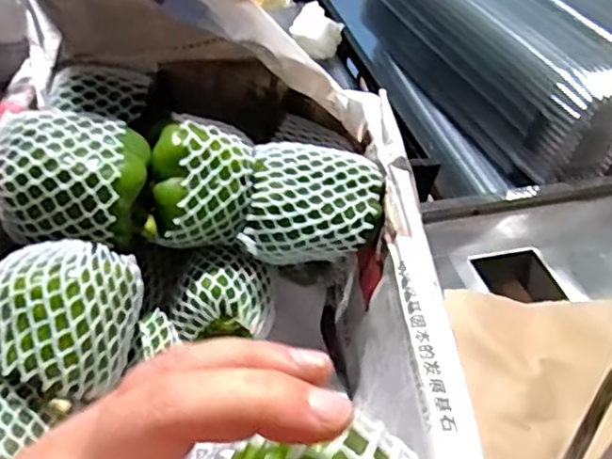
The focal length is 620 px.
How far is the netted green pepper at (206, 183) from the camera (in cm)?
52.6
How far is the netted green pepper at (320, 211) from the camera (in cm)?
53.5
